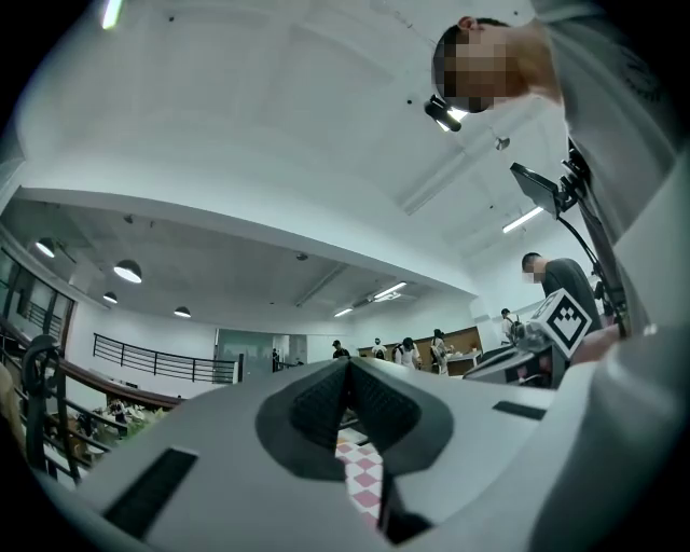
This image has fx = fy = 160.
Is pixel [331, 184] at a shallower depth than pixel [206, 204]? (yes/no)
no
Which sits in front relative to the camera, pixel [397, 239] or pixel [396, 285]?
pixel [397, 239]
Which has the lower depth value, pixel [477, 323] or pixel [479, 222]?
pixel [479, 222]
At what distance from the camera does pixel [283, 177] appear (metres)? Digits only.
1.42
